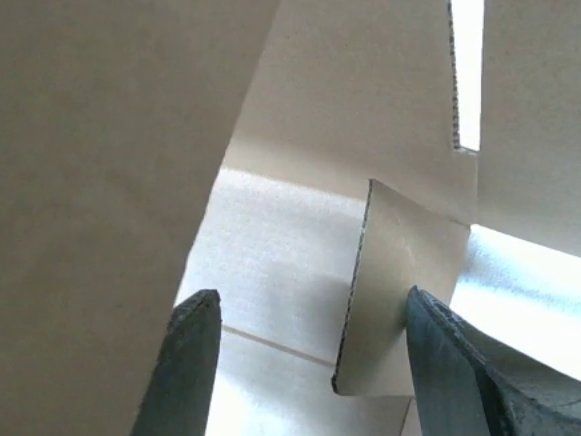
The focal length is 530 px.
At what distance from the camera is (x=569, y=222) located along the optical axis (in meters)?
0.151

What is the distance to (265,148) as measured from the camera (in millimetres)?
184

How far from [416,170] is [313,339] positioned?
7.2 centimetres

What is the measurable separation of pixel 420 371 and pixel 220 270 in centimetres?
10.2

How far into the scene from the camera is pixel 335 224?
0.645 feet

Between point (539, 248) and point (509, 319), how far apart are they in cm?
2.6

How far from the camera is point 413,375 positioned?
13.2cm

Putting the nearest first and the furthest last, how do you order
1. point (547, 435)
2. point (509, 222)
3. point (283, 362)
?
point (547, 435) → point (509, 222) → point (283, 362)

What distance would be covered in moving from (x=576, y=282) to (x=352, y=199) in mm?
82

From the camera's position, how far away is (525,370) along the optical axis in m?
0.085

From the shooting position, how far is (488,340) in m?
0.101

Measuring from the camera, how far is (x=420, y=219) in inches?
6.26

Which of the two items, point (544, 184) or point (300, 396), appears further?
point (300, 396)

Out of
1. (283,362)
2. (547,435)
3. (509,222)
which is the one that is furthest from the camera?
(283,362)

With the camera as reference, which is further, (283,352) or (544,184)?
(283,352)

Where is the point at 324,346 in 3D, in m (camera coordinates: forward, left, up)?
(0.186, -0.012, -0.046)

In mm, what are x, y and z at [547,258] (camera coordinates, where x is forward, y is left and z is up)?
(172, -87, -14)

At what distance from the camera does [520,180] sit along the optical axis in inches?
5.50

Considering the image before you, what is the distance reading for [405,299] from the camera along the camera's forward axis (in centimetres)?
15.4

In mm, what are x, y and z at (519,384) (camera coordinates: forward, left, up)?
(78, -35, -26)

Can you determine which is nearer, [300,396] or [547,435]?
[547,435]

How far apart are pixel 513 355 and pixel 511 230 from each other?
88 mm

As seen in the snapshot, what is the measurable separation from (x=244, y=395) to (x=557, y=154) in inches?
5.22
